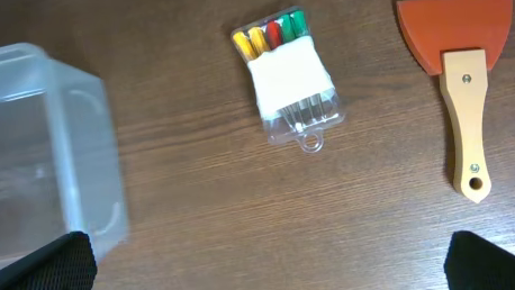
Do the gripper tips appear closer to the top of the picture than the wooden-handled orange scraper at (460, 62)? no
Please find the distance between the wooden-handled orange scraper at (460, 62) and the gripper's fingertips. 11.3in
